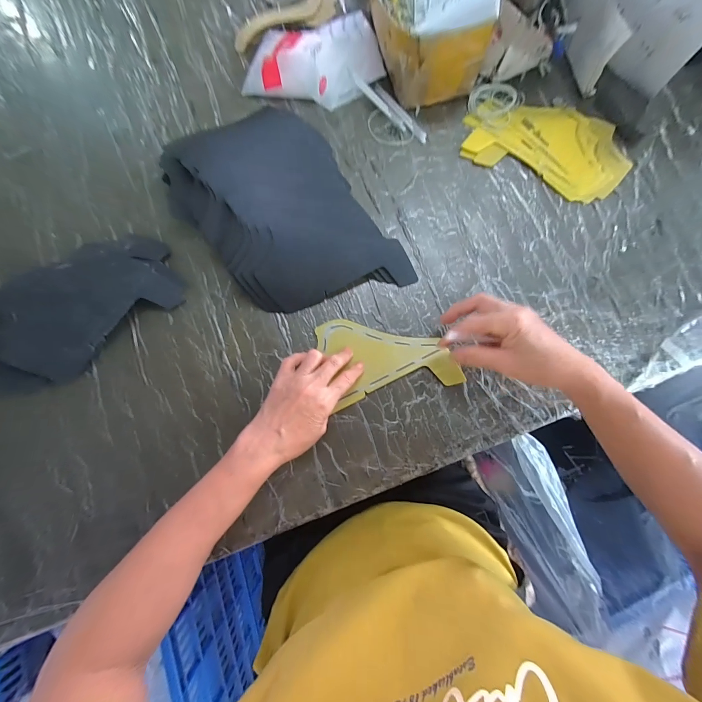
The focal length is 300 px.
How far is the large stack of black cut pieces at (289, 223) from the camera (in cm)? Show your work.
Edges: (164, 148), (416, 281)
True span ~ 36.6 cm
Span in the image = sqrt((416 - 164)**2 + (281 - 148)**2) = 285 px
Depth = focal length * true span / span in the image = 300 * 36.6 / 285 = 38.5 cm
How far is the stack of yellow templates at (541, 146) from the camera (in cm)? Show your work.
Edges: (468, 114), (625, 176)
True span ~ 23.6 cm
Span in the image = sqrt((625 - 468)**2 + (176 - 114)**2) = 169 px
Depth = focal length * true span / span in the image = 300 * 23.6 / 169 = 41.9 cm
